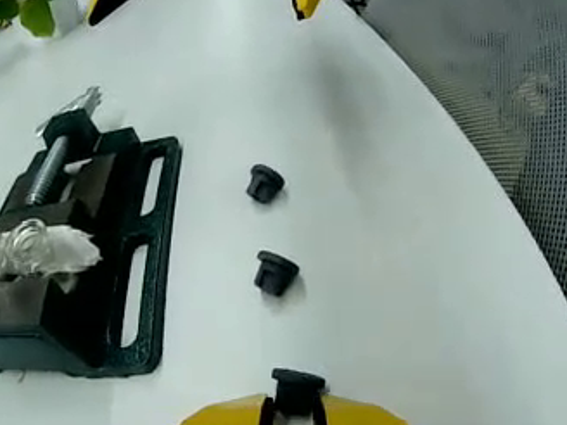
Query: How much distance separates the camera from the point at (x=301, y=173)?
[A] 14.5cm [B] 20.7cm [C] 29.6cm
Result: [B]
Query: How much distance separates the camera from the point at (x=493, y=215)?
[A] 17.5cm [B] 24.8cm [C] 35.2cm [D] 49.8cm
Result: [A]
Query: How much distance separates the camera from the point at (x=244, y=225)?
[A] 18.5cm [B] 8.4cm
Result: [A]
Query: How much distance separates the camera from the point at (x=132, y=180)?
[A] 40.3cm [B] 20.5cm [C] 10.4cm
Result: [B]
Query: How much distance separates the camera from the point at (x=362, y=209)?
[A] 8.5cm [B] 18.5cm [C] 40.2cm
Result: [B]
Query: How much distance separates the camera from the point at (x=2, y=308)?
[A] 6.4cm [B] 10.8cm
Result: [B]
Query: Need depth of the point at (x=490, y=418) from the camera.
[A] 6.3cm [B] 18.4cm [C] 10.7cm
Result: [C]
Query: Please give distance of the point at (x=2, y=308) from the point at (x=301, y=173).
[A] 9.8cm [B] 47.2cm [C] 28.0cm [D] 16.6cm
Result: [D]
